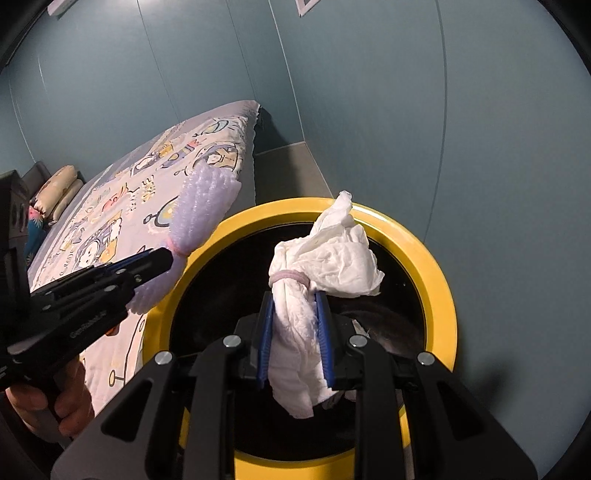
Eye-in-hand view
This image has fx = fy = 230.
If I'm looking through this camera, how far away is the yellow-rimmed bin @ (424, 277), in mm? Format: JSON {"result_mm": 160}
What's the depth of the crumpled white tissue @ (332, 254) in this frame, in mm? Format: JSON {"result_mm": 131}
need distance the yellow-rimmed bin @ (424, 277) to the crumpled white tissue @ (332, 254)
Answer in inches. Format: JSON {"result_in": 3.5}
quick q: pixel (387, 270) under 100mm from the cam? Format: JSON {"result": false}
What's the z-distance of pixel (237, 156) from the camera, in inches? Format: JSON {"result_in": 25.4}
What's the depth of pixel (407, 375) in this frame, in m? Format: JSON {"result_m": 0.060}
